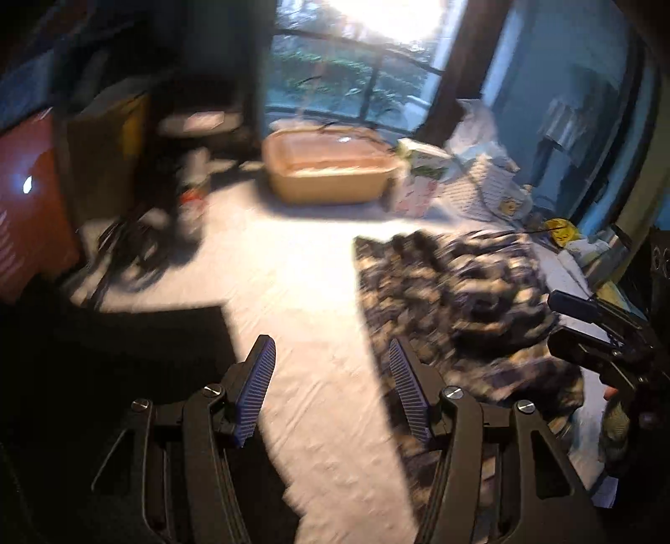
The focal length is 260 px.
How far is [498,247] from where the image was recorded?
233mm

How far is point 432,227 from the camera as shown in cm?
36.0

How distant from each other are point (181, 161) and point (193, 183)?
3.5 centimetres

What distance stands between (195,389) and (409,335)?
17.2 centimetres

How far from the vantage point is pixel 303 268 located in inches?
9.57

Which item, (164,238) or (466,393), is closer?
(466,393)

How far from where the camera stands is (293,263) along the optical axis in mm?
245

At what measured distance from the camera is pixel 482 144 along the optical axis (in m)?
0.346

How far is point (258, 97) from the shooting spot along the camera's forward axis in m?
0.269

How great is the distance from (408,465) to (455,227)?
356 millimetres

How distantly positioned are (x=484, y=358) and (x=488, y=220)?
34.4cm

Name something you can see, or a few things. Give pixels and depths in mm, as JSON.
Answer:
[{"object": "tan tub", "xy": [330, 175], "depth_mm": 277}, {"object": "white-covered table", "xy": [293, 271], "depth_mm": 237}, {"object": "small carton", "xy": [423, 175], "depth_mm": 319}]

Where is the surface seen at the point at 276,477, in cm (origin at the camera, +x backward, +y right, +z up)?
(-11.9, -3.6, -12.3)

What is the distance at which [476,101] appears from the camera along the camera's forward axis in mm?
354

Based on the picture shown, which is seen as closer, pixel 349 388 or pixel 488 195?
pixel 349 388

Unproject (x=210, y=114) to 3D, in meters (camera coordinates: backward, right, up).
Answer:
(-0.202, -0.127, 0.165)

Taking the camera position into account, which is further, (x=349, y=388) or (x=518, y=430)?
(x=349, y=388)

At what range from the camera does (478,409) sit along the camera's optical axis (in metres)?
0.064
